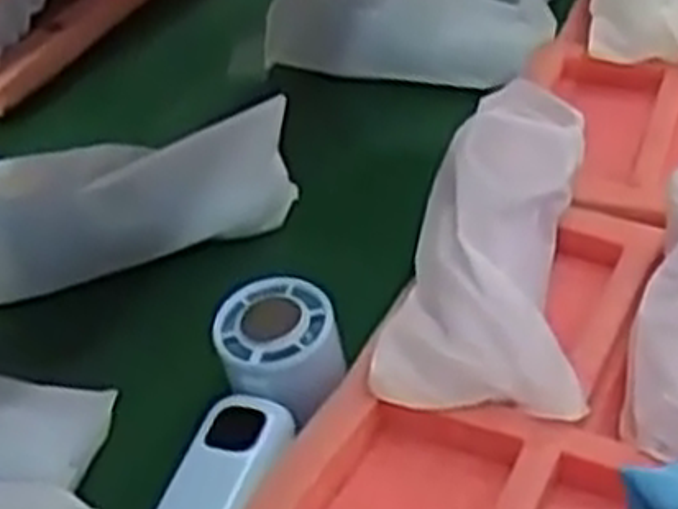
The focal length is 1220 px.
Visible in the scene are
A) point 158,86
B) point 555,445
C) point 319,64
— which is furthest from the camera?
point 158,86

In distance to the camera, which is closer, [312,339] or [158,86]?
[312,339]

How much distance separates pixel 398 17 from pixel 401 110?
63 millimetres

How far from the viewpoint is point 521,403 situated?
51.2 cm

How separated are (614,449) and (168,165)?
288 millimetres

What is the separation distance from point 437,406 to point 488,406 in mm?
22

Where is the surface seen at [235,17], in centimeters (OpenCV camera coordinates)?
(-8.6, -20.0, 103.7)

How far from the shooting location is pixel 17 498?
0.485 meters

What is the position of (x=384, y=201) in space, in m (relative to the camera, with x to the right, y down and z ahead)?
(0.033, -0.038, 0.870)

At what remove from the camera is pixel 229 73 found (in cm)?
107.9

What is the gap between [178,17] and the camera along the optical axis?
3.247 ft

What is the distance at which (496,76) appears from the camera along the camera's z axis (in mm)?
799

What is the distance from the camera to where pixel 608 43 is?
745 millimetres

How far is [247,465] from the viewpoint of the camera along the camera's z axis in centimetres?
51.0

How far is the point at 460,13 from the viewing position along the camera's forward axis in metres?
0.821

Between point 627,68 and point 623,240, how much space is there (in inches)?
6.85

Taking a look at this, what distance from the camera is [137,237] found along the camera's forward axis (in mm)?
652

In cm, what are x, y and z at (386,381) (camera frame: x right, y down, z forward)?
(2.1, 5.5, 52.7)

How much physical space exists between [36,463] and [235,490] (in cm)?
8.2

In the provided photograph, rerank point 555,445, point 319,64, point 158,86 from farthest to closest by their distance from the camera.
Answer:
point 158,86
point 319,64
point 555,445

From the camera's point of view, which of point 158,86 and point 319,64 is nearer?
point 319,64

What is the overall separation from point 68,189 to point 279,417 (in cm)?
18.4
